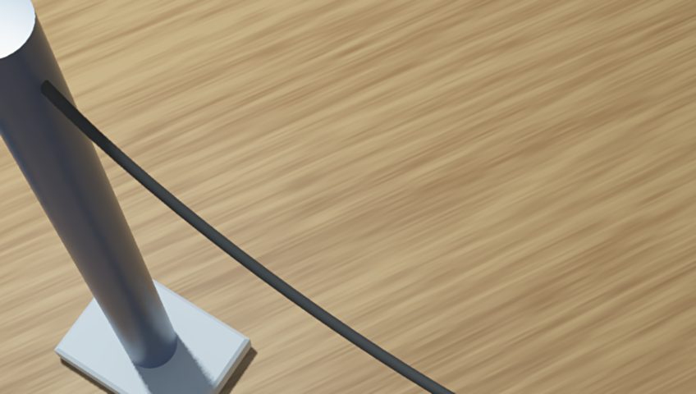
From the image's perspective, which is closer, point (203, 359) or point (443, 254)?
point (203, 359)

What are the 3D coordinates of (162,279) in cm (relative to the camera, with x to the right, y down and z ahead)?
(-10.2, 4.5, 65.8)

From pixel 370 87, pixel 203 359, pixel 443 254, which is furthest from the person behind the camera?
pixel 370 87

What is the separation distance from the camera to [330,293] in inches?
25.72

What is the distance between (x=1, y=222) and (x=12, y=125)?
1.004ft

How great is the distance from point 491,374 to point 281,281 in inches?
10.19

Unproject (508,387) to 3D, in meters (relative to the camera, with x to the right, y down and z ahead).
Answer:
(0.085, 0.101, 0.630)

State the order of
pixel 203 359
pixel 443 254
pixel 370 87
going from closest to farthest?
pixel 203 359, pixel 443 254, pixel 370 87

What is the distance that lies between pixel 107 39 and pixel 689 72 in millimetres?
349

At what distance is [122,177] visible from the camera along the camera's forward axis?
68.4cm

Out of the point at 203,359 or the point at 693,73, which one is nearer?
the point at 203,359

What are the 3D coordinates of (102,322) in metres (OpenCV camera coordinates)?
(-0.130, 0.066, 0.632)

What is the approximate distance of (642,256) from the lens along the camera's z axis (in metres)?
0.66

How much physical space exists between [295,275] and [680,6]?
11.48 inches

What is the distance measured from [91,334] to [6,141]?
9.81 inches

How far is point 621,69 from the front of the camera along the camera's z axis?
0.71 meters

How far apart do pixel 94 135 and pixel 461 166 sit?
1.105 ft

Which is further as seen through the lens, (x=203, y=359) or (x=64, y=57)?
(x=64, y=57)

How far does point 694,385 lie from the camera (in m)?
0.63

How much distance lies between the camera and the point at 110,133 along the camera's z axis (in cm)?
69.7

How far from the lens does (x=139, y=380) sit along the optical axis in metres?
0.62

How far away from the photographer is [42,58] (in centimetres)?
36.3

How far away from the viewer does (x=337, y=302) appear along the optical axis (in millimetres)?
651
